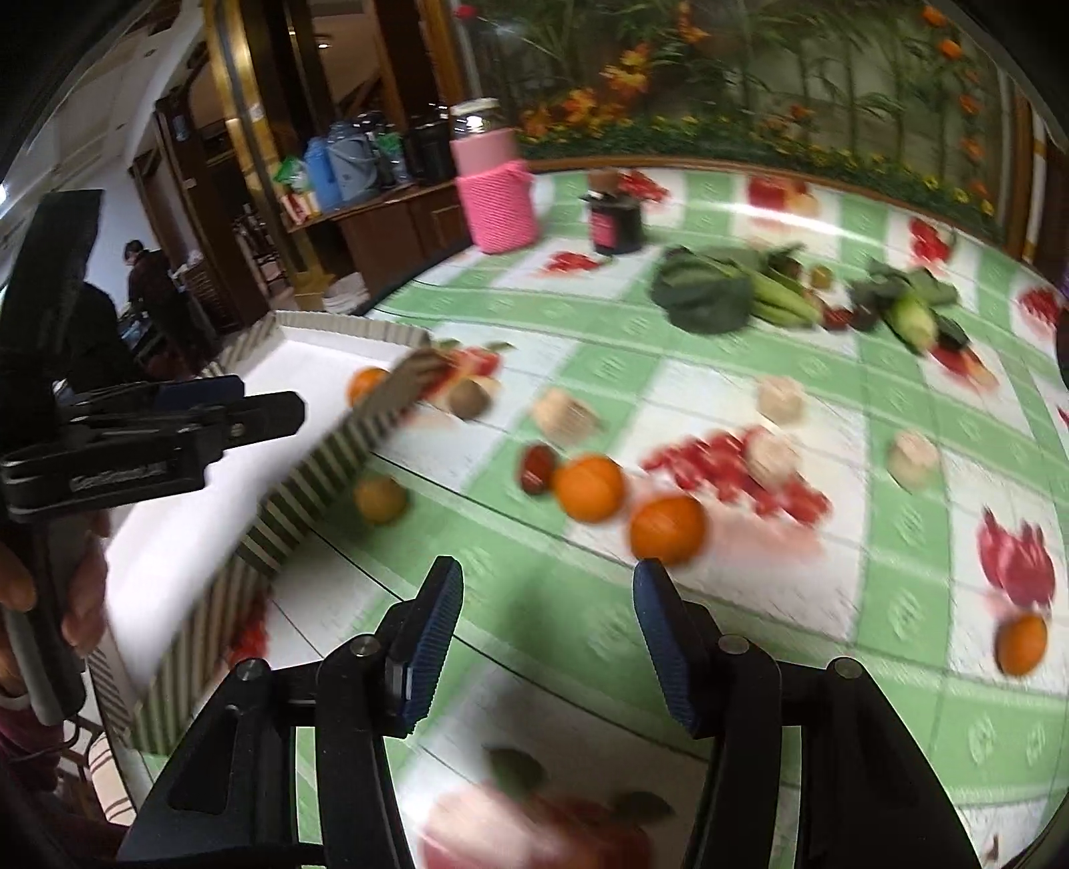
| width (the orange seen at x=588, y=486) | 1.1 inches |
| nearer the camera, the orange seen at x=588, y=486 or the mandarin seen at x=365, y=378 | the orange |
